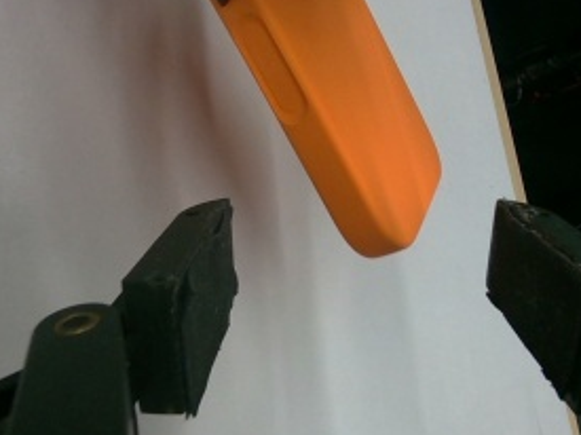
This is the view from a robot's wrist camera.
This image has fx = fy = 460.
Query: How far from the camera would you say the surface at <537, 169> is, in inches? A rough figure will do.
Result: About 70 in
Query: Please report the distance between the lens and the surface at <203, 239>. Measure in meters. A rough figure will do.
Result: About 0.08 m
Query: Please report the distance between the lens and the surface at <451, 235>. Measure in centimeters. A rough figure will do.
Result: About 29 cm
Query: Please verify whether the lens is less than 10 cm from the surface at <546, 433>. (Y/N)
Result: N
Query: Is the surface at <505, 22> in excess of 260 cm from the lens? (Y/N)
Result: N
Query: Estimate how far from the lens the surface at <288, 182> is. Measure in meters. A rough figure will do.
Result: About 0.19 m
